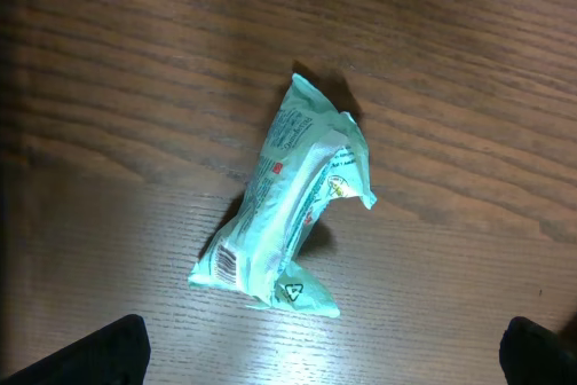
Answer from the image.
Measured at the fingertips, my distance to the green packet at pixel (310, 172) is 9 cm.
Measured at the fingertips, my distance to the barcode at pixel (226, 257) is 10 cm.
